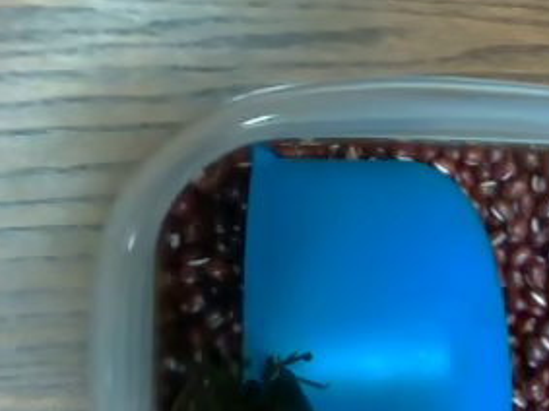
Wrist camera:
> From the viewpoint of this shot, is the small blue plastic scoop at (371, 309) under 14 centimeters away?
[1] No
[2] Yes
2
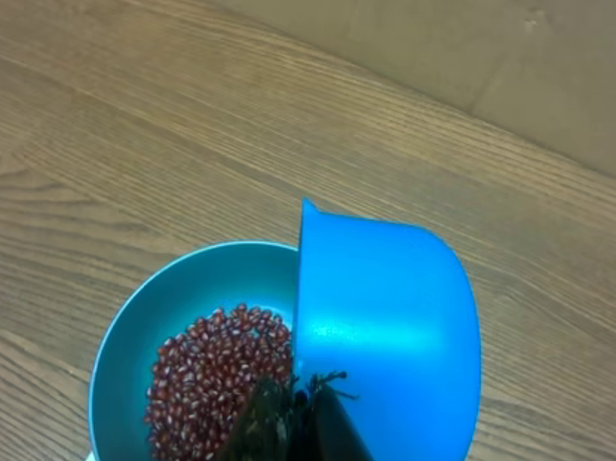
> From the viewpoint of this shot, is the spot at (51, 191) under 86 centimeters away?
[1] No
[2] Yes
2
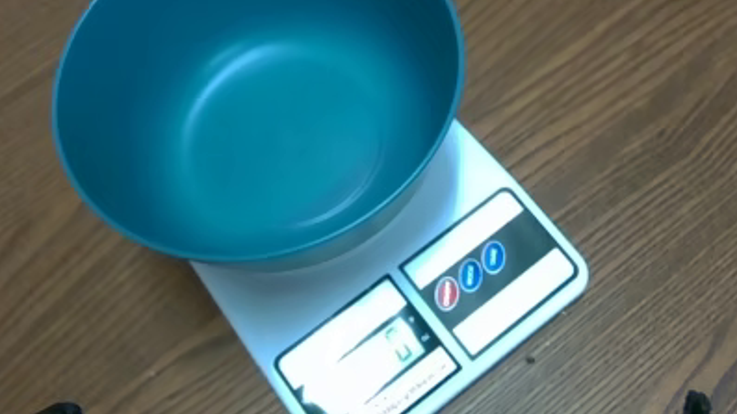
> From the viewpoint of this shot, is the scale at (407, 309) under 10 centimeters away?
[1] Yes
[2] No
2
